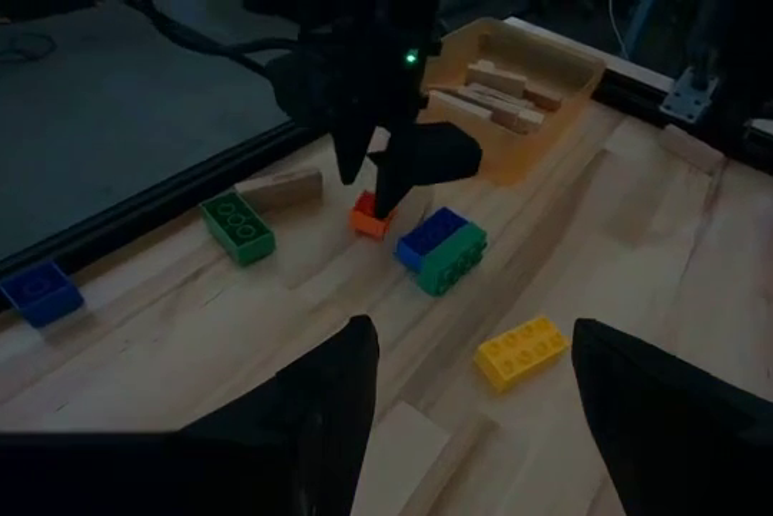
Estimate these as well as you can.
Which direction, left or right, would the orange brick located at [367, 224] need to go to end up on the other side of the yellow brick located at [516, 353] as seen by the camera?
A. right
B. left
A
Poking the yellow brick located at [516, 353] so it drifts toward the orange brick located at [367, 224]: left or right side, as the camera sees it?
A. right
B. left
A
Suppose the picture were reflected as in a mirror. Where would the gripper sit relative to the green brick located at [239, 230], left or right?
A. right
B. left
B
